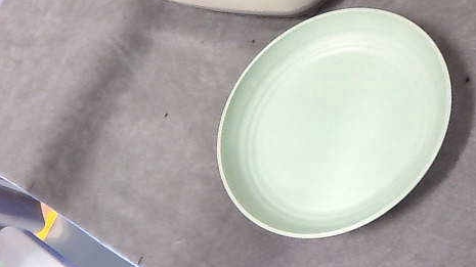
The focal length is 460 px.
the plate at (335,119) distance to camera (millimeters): 385
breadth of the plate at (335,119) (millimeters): 198
